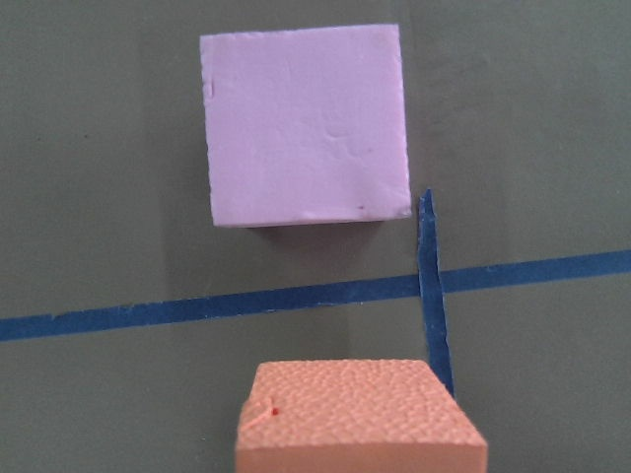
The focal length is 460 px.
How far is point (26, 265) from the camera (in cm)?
20.1
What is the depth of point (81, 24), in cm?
20.0
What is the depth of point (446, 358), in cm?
20.1
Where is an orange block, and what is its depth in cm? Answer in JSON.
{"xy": [345, 416], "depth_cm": 11.4}
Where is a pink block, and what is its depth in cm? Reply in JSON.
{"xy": [306, 113], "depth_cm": 14.2}
